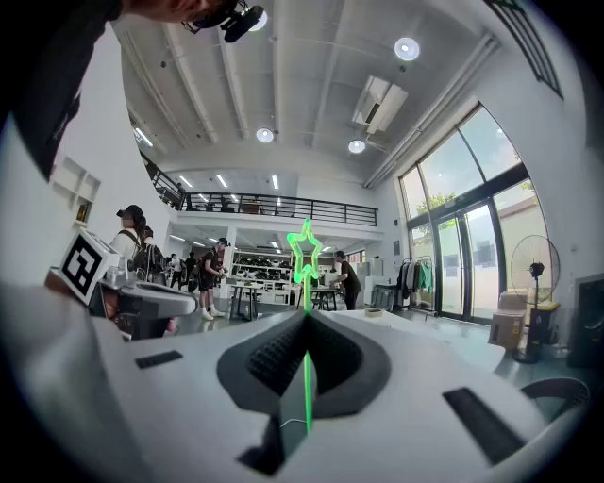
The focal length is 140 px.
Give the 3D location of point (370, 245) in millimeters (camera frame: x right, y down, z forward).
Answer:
(2871, 273, 6118)

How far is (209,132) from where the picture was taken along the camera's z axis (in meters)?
4.54

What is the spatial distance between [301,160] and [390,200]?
13.224 feet

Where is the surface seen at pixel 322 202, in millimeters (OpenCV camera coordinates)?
(601, -1454, 5411)

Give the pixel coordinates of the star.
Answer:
(304, 254)

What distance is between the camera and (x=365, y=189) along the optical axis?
5963 millimetres

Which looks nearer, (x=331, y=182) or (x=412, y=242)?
(x=412, y=242)

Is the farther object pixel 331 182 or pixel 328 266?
pixel 328 266

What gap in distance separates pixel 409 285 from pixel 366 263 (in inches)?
91.16

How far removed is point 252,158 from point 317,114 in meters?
3.24

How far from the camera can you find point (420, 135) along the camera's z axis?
304.0 centimetres

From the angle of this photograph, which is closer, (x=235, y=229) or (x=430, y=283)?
(x=430, y=283)

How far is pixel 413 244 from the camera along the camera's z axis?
156.42 inches

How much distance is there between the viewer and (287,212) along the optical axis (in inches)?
203.81

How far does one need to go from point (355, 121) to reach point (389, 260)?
4.79m

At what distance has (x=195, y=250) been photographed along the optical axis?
27.672 ft

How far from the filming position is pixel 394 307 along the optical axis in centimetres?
388.4

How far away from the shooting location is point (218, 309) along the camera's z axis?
3148 mm
